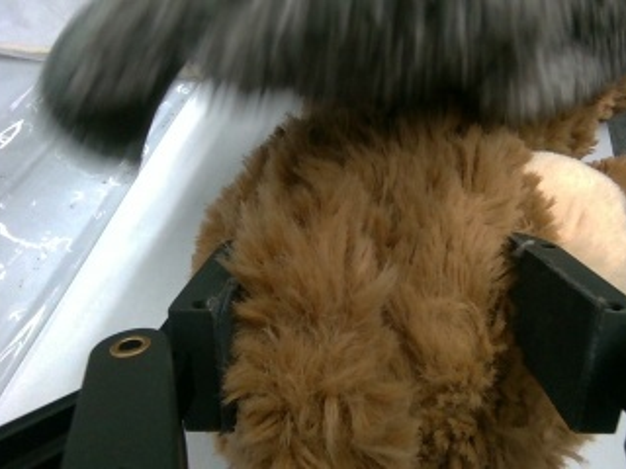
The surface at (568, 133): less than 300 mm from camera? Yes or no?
Yes
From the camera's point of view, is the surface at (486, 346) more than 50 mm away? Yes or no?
Yes
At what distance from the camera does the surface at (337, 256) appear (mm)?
The depth is 82 mm.
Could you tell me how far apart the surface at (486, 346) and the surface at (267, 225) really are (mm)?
Somewhere around 49 mm.
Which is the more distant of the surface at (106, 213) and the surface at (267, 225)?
I think the surface at (106, 213).
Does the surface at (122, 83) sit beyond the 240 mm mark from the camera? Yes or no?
No
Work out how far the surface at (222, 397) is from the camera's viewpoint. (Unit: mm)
It's roughly 74 mm from the lens.
